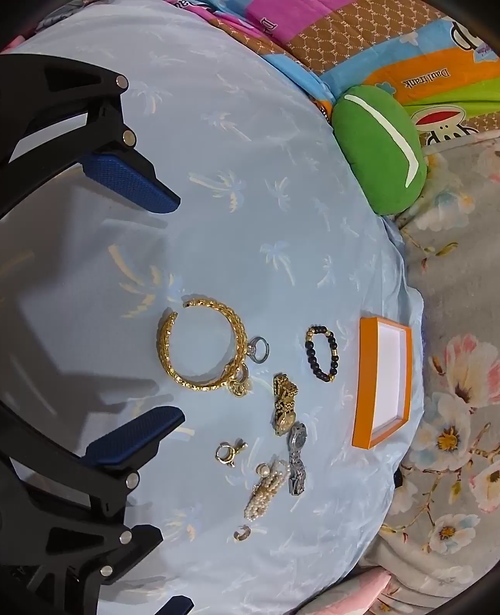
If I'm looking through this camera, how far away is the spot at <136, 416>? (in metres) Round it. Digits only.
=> 0.11
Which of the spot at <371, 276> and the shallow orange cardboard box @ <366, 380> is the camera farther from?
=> spot at <371, 276>
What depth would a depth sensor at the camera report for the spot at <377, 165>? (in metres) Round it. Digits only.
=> 0.42
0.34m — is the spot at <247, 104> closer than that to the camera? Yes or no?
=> Yes
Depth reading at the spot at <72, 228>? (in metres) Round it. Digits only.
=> 0.10
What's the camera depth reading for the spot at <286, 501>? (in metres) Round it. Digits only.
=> 0.19
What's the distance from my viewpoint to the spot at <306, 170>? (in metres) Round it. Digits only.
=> 0.28
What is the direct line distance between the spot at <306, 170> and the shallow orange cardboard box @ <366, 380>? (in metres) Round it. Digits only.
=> 0.31
